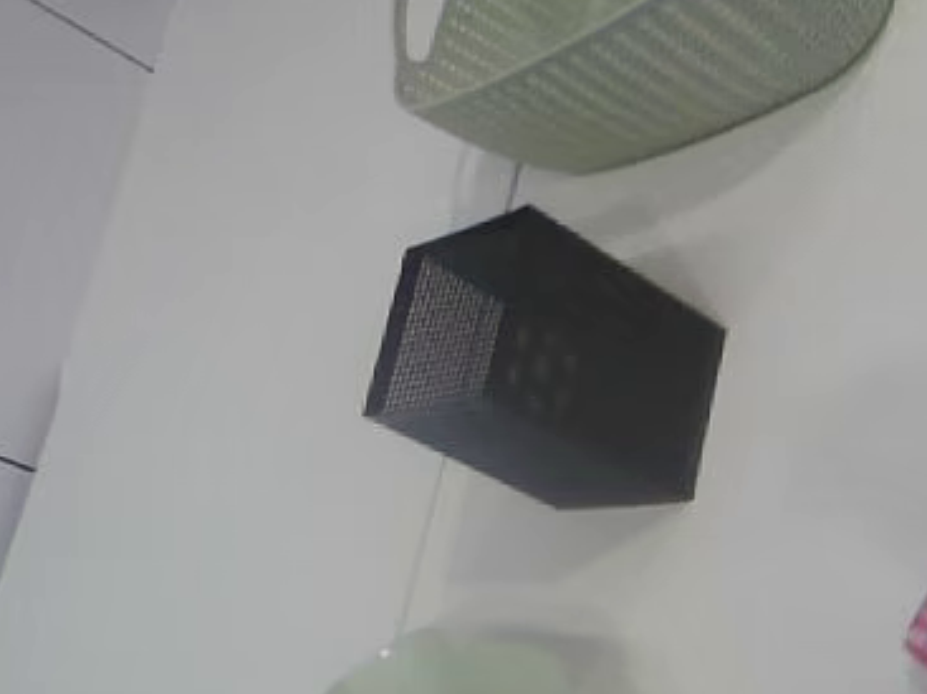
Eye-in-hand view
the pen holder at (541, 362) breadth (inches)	5.1
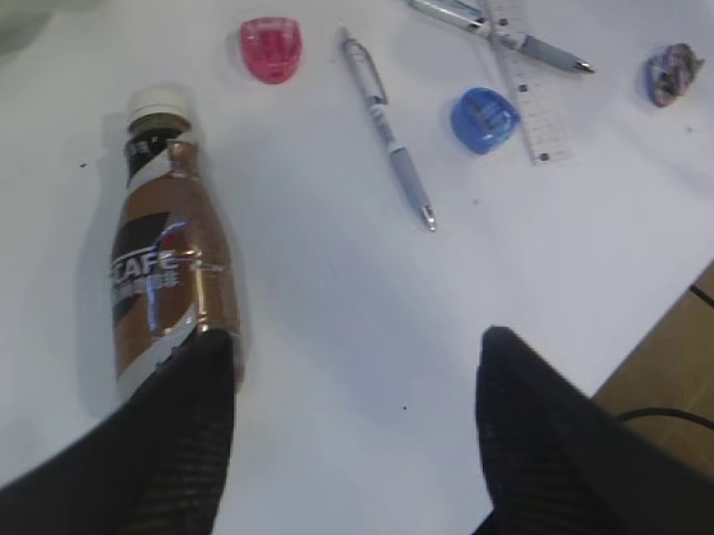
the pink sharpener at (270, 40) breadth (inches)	1.5
